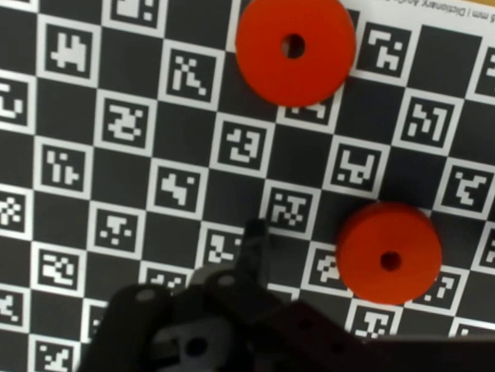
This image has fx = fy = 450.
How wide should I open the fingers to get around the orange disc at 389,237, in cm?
3.5 cm.
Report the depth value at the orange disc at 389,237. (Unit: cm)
15.0 cm.
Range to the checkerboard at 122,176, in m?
0.160 m.
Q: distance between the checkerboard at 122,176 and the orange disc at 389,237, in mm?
95 mm.
